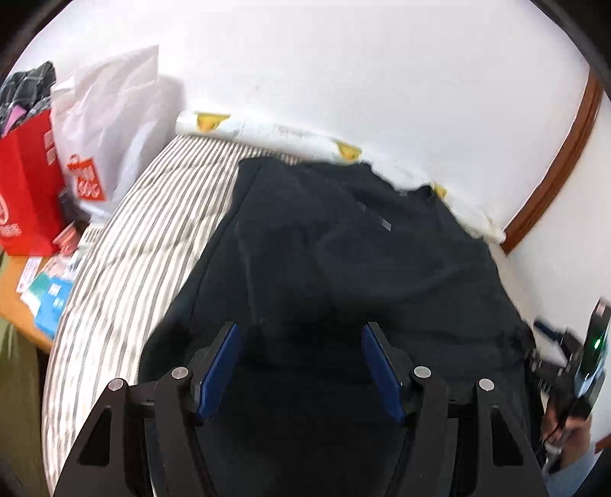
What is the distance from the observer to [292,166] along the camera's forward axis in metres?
0.272

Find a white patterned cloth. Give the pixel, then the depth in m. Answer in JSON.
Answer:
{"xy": [290, 133], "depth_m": 0.355}

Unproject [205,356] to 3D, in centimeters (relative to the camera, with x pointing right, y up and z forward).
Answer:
(-3.8, -3.7, 8.2)

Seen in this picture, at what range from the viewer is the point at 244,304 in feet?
0.493

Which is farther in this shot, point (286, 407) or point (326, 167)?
point (326, 167)

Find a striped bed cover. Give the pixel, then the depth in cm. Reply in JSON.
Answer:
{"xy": [145, 237], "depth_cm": 19.0}

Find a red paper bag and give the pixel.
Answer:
[26, 191]

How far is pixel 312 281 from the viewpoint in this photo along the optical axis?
0.607 ft

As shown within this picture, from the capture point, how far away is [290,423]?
0.403 feet

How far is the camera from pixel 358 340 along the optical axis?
173 millimetres

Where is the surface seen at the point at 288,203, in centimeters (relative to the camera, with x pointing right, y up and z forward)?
(-1.3, 5.9, 22.2)

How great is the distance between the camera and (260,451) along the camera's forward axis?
0.106 metres

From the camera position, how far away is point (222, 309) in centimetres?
14.5

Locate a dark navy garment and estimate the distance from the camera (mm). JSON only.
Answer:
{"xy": [343, 248], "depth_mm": 230}

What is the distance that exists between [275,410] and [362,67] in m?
0.483

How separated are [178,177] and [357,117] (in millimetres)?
329

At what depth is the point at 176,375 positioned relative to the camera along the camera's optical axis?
0.227ft

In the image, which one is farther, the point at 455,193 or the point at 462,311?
the point at 455,193

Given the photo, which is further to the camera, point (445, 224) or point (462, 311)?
point (445, 224)

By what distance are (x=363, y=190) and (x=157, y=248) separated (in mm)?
275

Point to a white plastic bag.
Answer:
(103, 126)

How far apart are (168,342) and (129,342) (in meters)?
0.047
